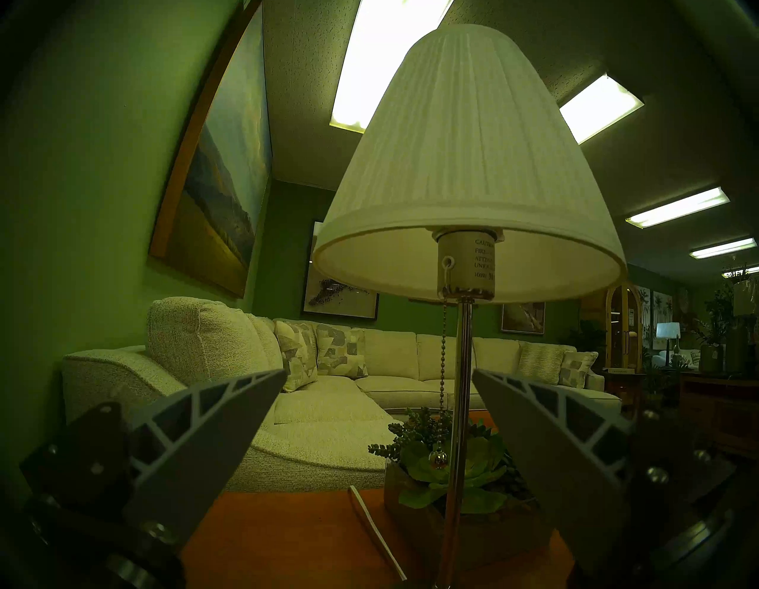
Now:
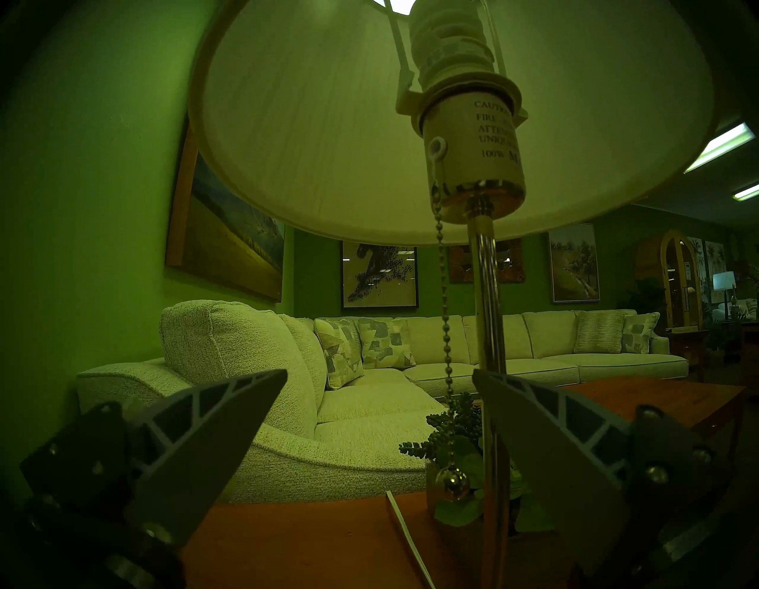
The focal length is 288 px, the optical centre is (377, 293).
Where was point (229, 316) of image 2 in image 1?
[216, 316]
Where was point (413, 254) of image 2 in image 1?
hidden
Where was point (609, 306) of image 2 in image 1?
[551, 341]
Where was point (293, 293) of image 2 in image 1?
[254, 289]
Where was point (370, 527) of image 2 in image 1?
[337, 514]
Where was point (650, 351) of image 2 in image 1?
[585, 386]
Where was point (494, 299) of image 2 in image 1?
[468, 354]
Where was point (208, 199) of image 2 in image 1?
[197, 194]
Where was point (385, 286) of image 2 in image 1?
[347, 295]
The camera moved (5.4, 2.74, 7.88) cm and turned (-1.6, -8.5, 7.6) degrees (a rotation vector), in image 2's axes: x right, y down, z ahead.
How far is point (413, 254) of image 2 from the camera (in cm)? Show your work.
Same point in image 1: hidden, so can't triangulate
Depth ≈ 287.2 cm
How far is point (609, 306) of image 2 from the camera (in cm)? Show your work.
Same point in image 1: (551, 341)
Lens distortion: too large to triangulate
Depth ≈ 316.6 cm
